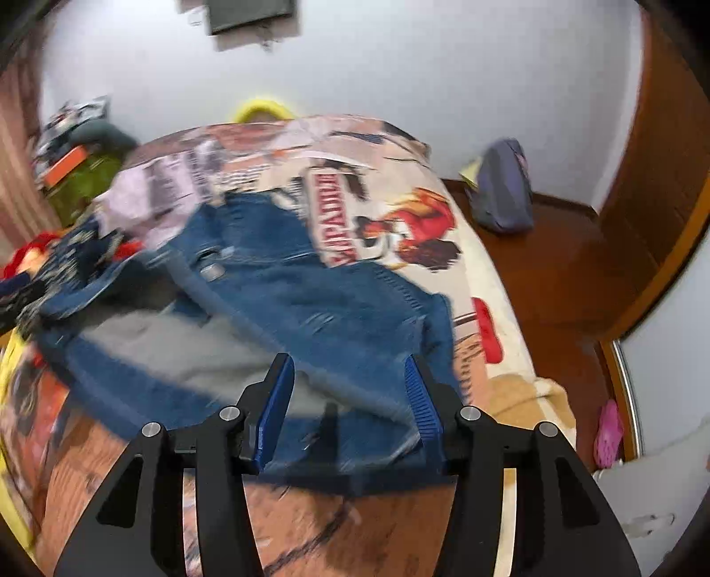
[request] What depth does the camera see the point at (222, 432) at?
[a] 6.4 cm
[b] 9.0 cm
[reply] [a]
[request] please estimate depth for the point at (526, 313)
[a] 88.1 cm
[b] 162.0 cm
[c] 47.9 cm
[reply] [a]
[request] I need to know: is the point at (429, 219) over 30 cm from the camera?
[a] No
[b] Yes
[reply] [b]
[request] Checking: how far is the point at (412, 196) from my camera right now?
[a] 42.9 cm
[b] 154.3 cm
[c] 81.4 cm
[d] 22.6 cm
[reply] [a]
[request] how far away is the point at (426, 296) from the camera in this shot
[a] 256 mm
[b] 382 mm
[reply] [a]
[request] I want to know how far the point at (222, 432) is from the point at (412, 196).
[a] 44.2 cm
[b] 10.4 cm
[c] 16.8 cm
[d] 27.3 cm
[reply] [a]
